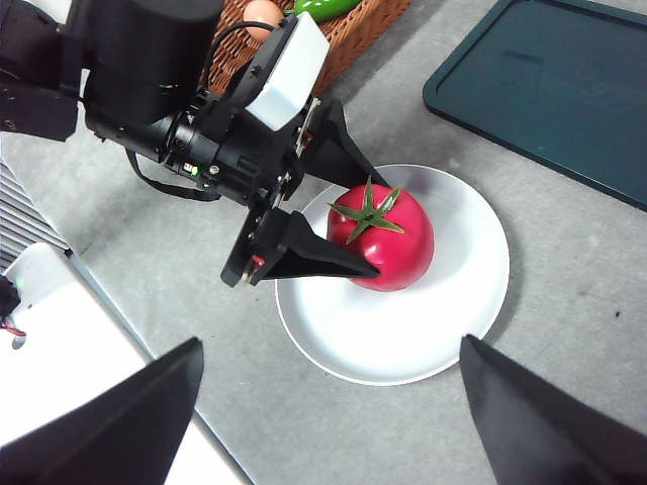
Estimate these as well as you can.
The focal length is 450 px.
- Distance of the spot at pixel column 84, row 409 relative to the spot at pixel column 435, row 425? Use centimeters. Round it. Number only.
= 27
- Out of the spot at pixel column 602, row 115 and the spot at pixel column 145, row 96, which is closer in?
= spot at pixel column 145, row 96
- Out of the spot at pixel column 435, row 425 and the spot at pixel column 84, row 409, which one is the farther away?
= spot at pixel column 435, row 425
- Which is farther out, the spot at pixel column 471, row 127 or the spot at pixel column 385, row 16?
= spot at pixel column 385, row 16
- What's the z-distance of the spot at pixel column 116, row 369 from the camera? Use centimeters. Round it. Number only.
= 42
